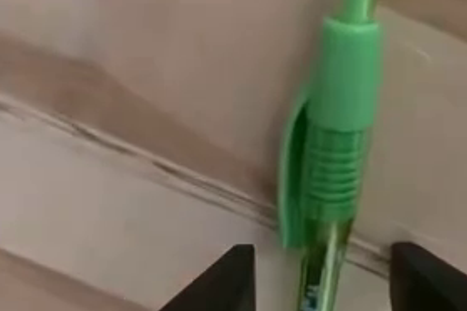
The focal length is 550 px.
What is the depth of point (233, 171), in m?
0.102
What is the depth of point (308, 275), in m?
0.105
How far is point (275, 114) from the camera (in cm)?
9.4
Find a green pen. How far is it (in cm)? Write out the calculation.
Pixel: (322, 219)
Edge pixels: (278, 192), (355, 206)
Span in the image = sqrt((355 - 278)^2 + (206 - 192)^2) = 78 px
Real span: about 1.4 cm
Depth = focal length * real span / span in the image = 550 * 1.4 / 78 = 9.9 cm
